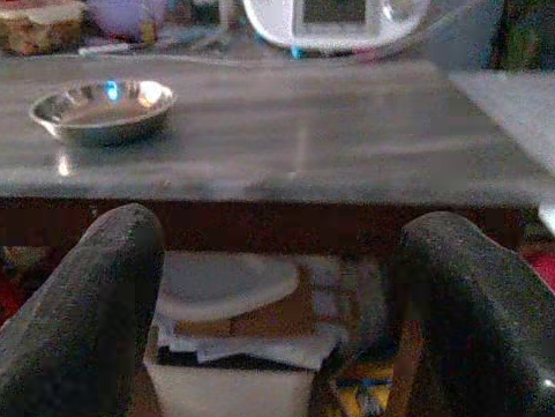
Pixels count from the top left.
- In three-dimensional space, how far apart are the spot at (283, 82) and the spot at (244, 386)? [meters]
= 0.561
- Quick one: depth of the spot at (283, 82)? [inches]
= 22.3
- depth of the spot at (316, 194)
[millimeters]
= 365
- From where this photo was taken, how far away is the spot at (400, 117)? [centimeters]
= 47.1
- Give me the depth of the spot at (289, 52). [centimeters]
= 68.3
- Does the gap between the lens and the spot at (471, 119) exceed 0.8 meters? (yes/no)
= no
